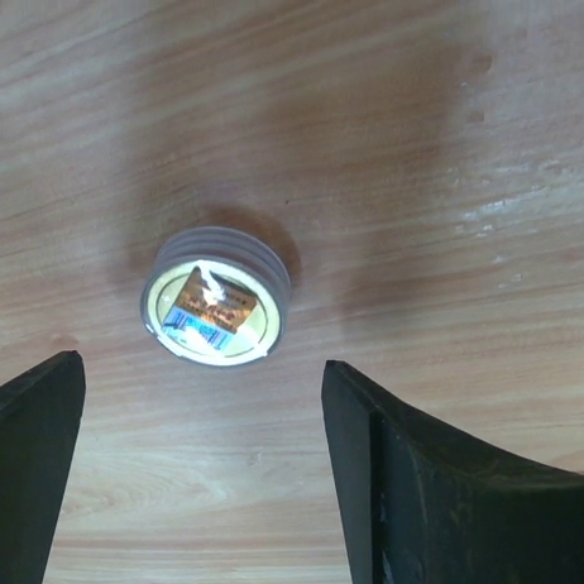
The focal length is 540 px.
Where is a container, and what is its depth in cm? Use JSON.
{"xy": [218, 287], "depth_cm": 13.7}
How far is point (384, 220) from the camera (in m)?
0.13
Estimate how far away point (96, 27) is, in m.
0.12
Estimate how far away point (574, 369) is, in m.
0.15
